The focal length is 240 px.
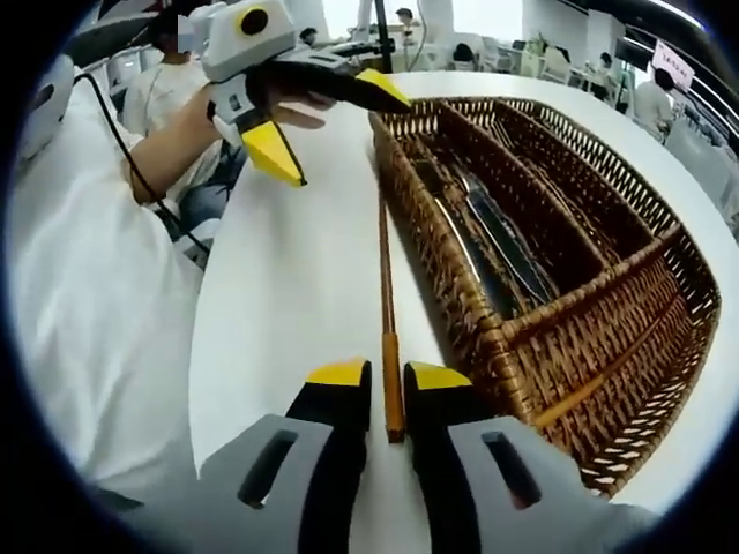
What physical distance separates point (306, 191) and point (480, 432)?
0.778 ft

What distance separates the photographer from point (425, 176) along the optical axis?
0.689ft

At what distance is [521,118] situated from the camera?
0.689 ft

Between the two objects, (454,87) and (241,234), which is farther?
(454,87)

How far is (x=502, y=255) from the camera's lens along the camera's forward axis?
6.00 inches

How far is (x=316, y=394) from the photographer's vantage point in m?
0.08

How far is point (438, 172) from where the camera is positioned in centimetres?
21.1

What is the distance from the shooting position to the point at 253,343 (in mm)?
137

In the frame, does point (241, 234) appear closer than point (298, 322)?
No

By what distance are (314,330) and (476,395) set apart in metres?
0.10

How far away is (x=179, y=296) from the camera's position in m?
0.16

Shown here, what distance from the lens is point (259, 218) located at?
21.2 cm

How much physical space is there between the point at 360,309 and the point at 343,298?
0.047 ft

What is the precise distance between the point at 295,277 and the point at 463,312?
0.392ft

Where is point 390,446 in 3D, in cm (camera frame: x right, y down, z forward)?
(0.4, 9.4, 9.7)

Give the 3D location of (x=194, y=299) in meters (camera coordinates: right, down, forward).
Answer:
(-0.172, 0.036, 0.173)

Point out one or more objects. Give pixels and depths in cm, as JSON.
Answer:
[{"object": "wicker cutlery basket", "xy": [462, 306], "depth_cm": 9.8}, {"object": "long wooden-handled utensil", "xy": [385, 270], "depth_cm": 16.2}, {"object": "white table", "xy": [289, 289], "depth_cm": 16.1}]

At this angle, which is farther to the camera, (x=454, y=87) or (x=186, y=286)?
(x=454, y=87)
